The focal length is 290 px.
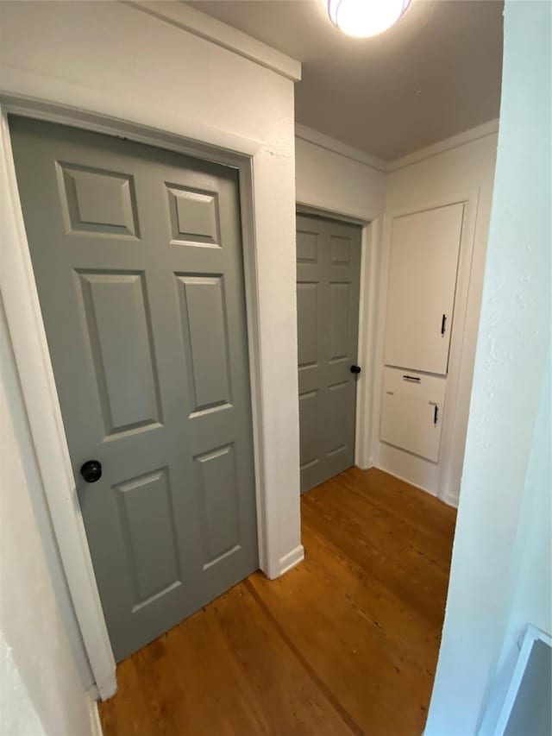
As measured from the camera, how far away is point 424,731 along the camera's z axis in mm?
930

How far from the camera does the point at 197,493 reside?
1.32m

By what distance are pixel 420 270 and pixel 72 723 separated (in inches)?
101

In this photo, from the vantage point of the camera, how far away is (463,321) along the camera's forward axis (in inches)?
75.0

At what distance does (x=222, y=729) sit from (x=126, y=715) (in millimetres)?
350

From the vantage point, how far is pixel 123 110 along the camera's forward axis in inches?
35.5

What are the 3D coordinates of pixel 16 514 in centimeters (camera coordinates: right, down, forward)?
(-58, 33, 66)

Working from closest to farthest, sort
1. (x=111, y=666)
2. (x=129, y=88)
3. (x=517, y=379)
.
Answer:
(x=517, y=379), (x=129, y=88), (x=111, y=666)

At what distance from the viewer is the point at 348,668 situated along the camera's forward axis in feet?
3.88

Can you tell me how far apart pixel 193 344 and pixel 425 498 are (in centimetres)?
205

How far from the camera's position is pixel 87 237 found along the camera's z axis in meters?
0.94

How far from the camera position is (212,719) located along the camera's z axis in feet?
3.42

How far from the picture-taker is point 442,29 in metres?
1.07

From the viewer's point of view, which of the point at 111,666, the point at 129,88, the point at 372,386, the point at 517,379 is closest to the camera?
the point at 517,379

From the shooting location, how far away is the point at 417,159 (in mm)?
1950

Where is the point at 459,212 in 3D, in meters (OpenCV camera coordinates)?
(1.14, -0.97, 1.83)

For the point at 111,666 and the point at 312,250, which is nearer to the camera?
the point at 111,666

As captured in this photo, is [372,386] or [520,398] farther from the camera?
[372,386]

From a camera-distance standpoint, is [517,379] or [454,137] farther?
[454,137]

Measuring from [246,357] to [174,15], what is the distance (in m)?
1.18

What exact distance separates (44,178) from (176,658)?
71.8 inches

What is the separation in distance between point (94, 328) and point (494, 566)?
4.25ft

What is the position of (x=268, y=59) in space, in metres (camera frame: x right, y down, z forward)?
(-0.03, -1.19, 1.14)
